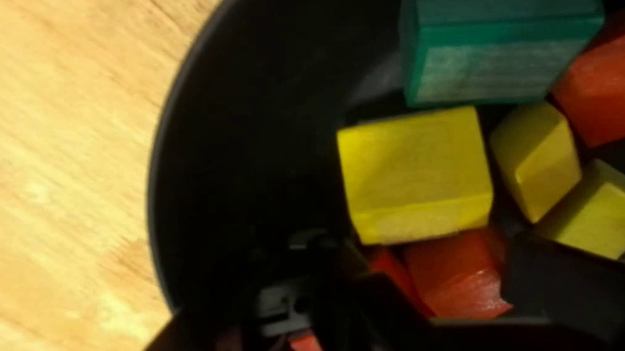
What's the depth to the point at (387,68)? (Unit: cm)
14.5 cm
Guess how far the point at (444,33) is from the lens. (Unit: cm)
10.1 cm
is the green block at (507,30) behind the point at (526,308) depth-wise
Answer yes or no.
No
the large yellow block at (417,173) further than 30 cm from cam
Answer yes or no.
No
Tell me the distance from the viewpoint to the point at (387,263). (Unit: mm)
143 mm
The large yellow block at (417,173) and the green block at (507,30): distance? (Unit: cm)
4.5 cm
